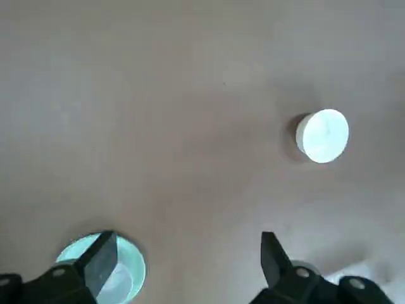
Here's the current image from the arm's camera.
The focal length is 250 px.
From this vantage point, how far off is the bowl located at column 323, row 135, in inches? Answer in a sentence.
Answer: In camera coordinates, the bowl located at column 323, row 135 has a depth of 22.5 inches.
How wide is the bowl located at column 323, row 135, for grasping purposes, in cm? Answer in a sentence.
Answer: The physical width of the bowl located at column 323, row 135 comes out to 11.9 centimetres.
